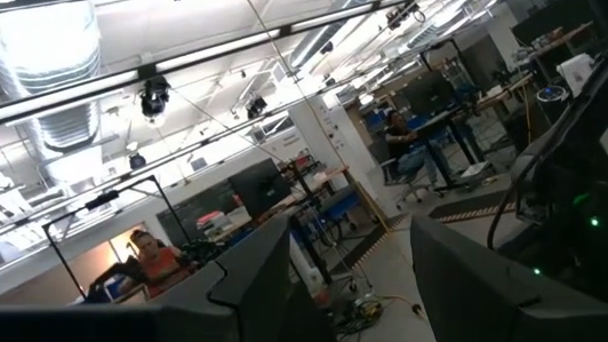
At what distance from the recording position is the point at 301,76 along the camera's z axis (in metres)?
5.46

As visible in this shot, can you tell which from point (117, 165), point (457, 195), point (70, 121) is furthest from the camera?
point (117, 165)

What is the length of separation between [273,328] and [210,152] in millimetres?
5176

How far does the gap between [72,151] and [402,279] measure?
3.43m

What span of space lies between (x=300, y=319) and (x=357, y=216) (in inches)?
116.63

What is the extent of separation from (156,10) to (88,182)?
2.31m

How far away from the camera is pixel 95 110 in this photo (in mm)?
3331

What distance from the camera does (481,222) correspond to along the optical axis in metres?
3.23

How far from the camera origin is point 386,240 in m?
4.19

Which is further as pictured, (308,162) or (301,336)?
(308,162)

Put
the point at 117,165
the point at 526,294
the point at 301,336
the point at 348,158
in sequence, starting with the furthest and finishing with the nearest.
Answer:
the point at 348,158 → the point at 117,165 → the point at 301,336 → the point at 526,294

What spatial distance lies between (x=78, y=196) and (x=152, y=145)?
3.532 feet

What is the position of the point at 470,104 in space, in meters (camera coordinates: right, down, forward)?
(1.996, -0.796, 4.343)

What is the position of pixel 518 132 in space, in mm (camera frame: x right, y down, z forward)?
(2372, -430, 3981)

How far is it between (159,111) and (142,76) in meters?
1.44

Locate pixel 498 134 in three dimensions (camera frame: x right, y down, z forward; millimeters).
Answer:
(2472, -464, 4578)

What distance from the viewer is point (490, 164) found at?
423.5 centimetres

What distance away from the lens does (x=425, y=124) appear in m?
4.39

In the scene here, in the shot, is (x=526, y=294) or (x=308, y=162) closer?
(x=526, y=294)

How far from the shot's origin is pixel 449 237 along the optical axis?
87 millimetres

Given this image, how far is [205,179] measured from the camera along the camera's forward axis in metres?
4.94

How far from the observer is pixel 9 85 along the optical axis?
2.63m

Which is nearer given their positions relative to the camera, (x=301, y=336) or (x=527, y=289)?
(x=527, y=289)
